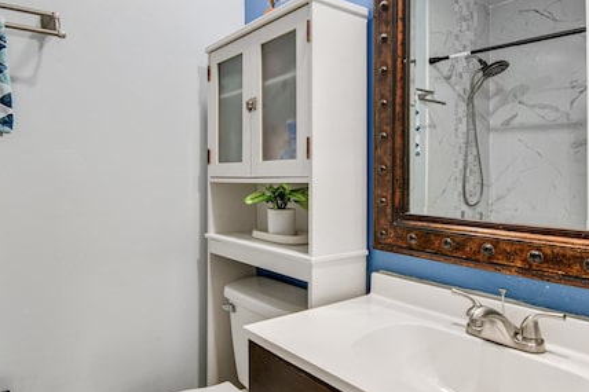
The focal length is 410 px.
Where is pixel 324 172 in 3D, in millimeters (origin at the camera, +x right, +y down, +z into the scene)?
(79, -69, 1192)

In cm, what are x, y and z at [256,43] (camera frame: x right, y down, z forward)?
(-13, -51, 134)

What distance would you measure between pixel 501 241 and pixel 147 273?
1.19 metres

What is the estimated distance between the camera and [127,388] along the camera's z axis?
1.53 meters

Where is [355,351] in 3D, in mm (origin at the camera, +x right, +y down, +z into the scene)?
(127, 333, 931)

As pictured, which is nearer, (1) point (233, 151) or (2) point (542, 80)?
(2) point (542, 80)

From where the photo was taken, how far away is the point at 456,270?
44.1 inches

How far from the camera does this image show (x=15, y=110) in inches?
49.2

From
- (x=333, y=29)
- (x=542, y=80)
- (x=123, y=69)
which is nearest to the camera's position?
(x=542, y=80)

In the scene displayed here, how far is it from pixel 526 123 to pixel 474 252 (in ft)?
1.06

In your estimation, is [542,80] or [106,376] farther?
[106,376]

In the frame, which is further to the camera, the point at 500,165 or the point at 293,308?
the point at 293,308

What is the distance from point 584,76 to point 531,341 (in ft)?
1.82

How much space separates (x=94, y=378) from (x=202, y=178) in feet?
2.76

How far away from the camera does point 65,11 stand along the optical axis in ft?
4.35

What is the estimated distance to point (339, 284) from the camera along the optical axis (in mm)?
1249

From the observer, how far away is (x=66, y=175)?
1.36 m

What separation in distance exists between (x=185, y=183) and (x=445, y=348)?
108 centimetres

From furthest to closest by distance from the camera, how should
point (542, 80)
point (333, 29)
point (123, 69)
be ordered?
point (123, 69), point (333, 29), point (542, 80)

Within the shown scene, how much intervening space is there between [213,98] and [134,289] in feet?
2.59

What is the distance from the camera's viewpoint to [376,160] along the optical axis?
4.14 feet

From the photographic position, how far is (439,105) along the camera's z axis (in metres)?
1.15

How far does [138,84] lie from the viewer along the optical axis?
1.50 metres
